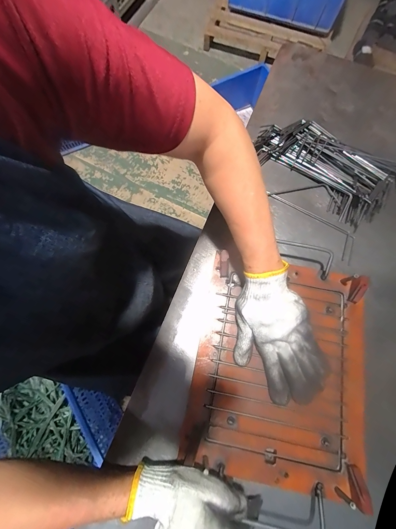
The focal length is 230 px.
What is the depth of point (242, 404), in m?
0.330
